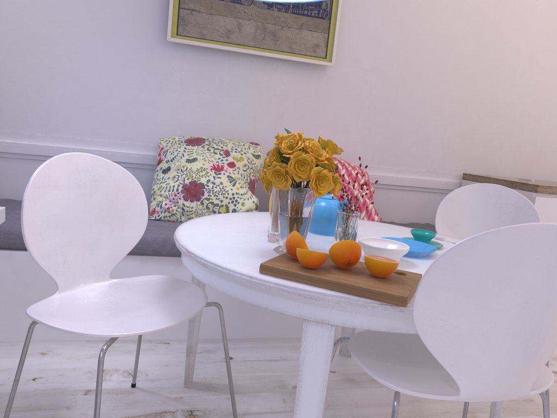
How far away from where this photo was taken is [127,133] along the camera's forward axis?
268 cm

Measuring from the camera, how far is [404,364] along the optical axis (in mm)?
1189

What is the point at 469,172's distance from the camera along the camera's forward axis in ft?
10.9

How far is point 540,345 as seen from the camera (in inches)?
40.1

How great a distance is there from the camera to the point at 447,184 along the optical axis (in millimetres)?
3256

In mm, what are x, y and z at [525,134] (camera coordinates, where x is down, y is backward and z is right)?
(-524, -3378, 1731)

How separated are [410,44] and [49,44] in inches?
82.6

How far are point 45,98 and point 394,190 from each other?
7.02 ft

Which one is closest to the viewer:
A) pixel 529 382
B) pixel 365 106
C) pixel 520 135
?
pixel 529 382

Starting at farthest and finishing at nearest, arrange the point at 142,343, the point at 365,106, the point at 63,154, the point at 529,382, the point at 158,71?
1. the point at 365,106
2. the point at 158,71
3. the point at 142,343
4. the point at 63,154
5. the point at 529,382

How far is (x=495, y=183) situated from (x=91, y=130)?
2.38m

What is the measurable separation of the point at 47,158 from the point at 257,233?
5.17ft

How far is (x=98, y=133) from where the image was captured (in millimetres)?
2646

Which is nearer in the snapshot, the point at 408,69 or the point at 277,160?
the point at 277,160

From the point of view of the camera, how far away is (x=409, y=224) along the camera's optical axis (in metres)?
3.12

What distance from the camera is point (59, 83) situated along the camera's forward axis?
8.37ft

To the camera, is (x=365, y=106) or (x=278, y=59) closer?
(x=278, y=59)

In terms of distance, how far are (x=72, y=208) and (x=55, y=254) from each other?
149 millimetres

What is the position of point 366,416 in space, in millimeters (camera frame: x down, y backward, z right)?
(743, -1732, 317)

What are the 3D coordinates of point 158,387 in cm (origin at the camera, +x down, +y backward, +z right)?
(66, -177, -44)

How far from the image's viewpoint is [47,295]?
2.01 meters

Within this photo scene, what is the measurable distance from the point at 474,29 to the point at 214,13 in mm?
1698

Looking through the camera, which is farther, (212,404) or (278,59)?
(278,59)
